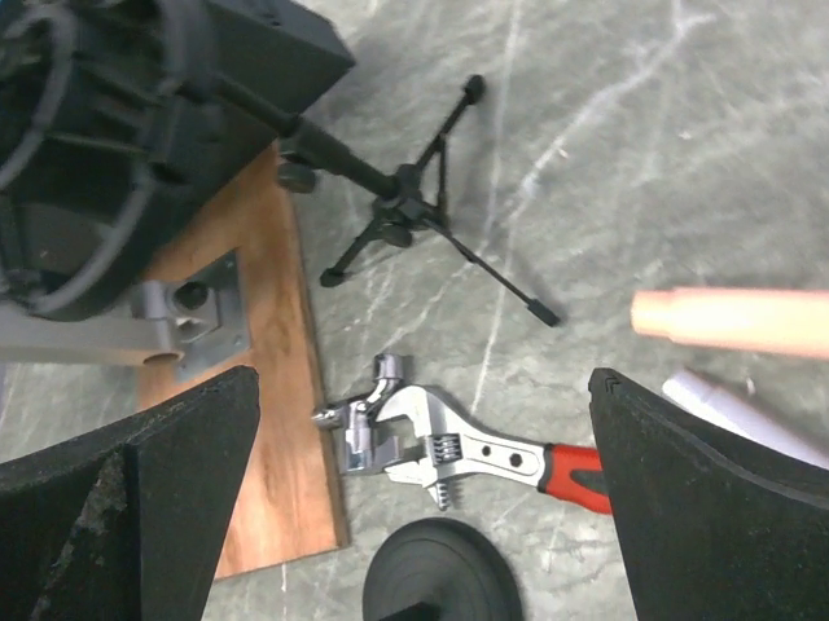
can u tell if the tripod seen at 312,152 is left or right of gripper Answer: left
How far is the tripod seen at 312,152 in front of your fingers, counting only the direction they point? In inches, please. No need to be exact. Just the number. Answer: 6
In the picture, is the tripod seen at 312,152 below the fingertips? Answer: no
